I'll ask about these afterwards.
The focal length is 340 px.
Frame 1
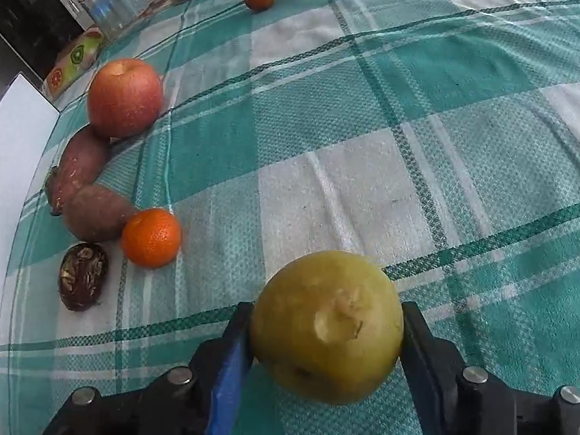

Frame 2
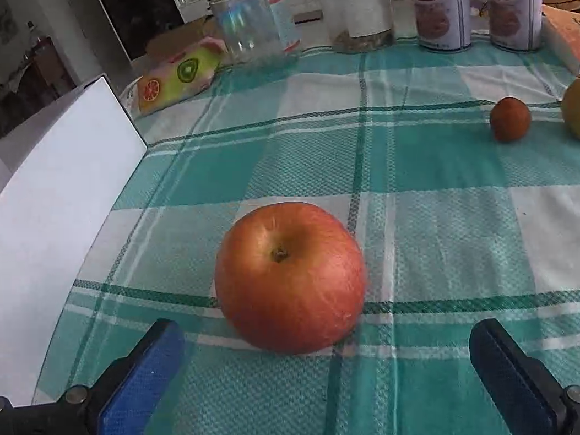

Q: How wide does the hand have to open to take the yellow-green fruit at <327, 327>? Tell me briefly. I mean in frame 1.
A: 47 millimetres, roughly.
